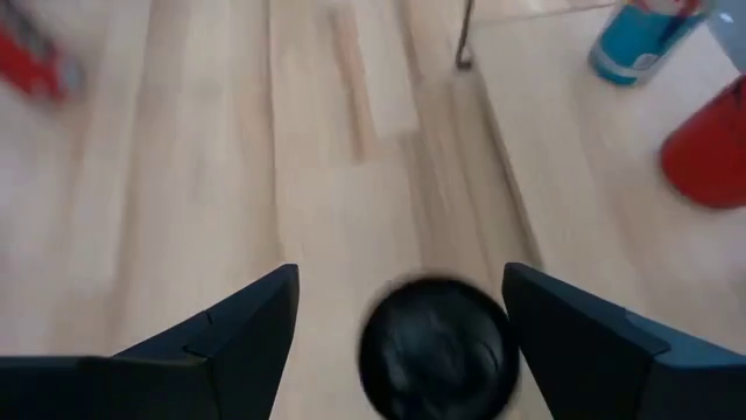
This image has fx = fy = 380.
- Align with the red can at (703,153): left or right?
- right
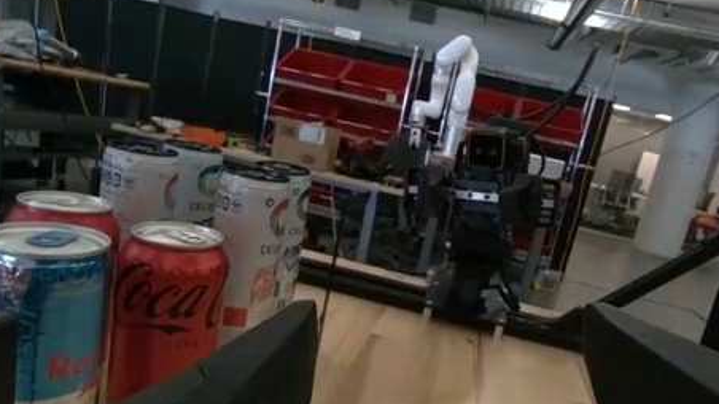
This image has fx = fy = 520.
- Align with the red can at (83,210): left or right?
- left
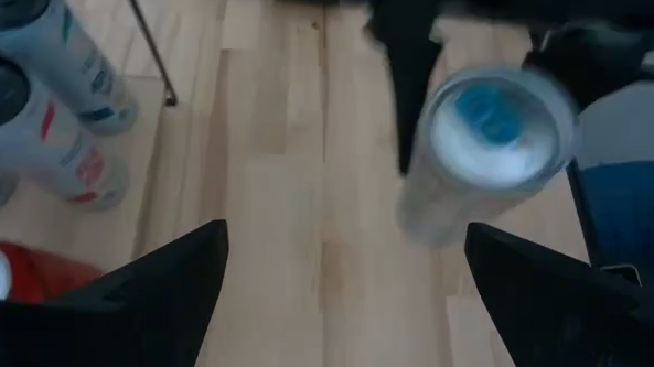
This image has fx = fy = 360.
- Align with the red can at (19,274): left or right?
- left
